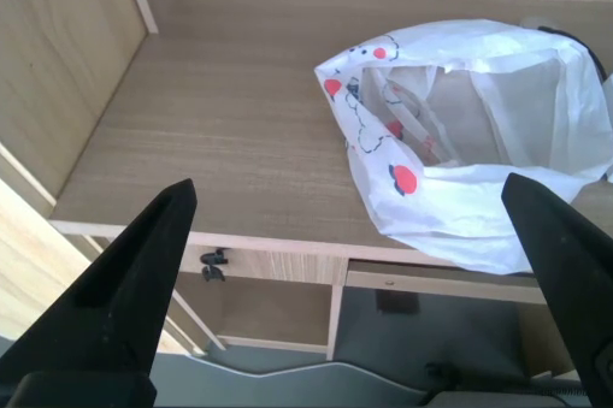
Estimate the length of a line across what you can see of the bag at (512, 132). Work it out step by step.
True span ≈ 28.3 cm
Endpoints: (356, 187), (604, 100)
Apparent span = √((604 - 356)² + (187 - 100)²) = 263 px
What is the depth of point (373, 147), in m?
0.349
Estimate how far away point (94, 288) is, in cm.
8.5
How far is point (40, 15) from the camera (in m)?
0.374
